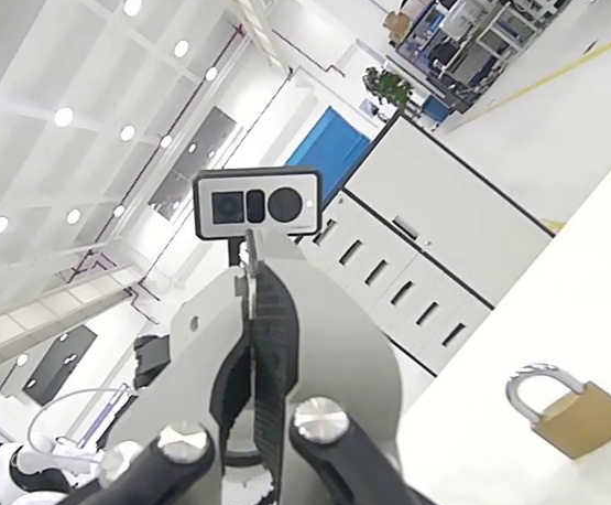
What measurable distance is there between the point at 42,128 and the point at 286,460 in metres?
5.110

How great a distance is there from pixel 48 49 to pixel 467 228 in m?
3.653

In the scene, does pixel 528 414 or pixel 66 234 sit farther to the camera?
pixel 66 234

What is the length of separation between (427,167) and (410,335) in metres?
0.583

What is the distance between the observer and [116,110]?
17.935ft

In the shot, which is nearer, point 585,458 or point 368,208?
point 585,458

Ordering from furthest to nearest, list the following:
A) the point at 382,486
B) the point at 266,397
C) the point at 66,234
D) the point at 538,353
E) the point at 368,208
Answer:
the point at 66,234 > the point at 368,208 > the point at 538,353 > the point at 266,397 > the point at 382,486

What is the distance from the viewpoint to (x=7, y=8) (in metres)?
3.399

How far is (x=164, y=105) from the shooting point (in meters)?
6.007

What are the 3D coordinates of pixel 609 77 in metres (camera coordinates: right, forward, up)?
(1.667, 3.157, 0.959)

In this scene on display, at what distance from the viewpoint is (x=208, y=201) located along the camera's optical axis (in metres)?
0.265

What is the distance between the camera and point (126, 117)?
5.622m

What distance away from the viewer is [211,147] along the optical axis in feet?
19.909

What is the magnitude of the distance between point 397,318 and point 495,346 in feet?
4.696

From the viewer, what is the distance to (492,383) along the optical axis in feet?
1.506

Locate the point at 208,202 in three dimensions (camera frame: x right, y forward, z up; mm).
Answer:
(-46, 265, 27)

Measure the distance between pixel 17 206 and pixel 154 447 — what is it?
18.009ft

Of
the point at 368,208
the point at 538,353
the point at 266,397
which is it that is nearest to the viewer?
the point at 266,397

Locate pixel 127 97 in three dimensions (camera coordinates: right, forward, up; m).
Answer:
(-1.815, 5.441, 1.660)

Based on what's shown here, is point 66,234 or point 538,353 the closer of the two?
point 538,353

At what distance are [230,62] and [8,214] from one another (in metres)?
3.000

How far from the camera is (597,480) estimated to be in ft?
0.954

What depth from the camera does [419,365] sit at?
76.01 inches
